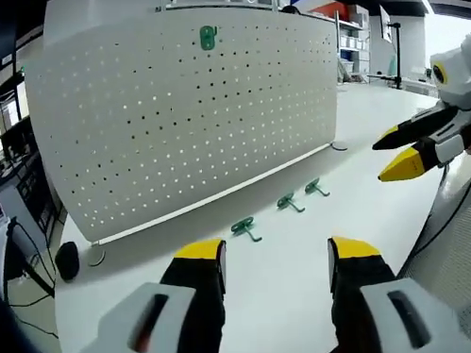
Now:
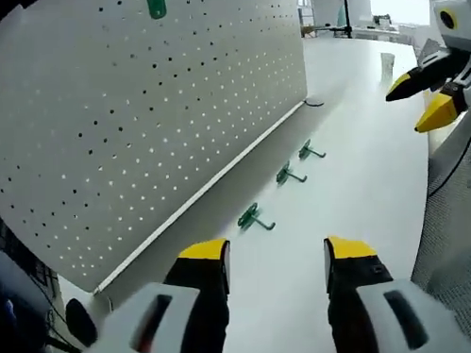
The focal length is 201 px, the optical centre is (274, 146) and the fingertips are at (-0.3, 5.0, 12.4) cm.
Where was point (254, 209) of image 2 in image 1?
[249, 222]
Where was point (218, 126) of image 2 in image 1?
[242, 147]
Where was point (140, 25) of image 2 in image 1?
[191, 52]
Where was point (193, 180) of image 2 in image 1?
[208, 186]
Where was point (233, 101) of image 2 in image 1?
[260, 130]
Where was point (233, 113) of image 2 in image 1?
[258, 140]
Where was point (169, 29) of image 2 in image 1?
[215, 60]
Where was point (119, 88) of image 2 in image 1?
[165, 97]
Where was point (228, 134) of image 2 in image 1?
[250, 157]
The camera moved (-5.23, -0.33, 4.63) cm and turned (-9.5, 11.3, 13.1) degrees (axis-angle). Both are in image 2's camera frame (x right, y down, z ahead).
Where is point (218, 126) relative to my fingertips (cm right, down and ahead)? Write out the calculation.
Match in image 1: (242, 147)
Lens distortion: too large to triangulate
Estimated depth ≈ 33.3 cm
Right of the camera ≈ -9.7 cm
Down from the camera ≈ -3.5 cm
From the fingertips = (right, down, depth) − fingertips = (-9.7, -3.5, 33.3) − (-0.3, 5.0, 12.4) = (-9.4, -8.5, 20.9) cm
Between the fingers? no
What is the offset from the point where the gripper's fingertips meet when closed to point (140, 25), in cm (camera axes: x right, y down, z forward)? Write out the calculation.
Match in image 1: (191, 52)
Lens distortion: too large to triangulate
Estimated depth ≈ 17.2 cm
Right of the camera ≈ -16.8 cm
Down from the camera ≈ -15.1 cm
From the fingertips = (right, down, depth) − fingertips = (-16.8, -15.1, 17.2) − (-0.3, 5.0, 12.4) = (-16.5, -20.1, 4.8) cm
Between the fingers? no
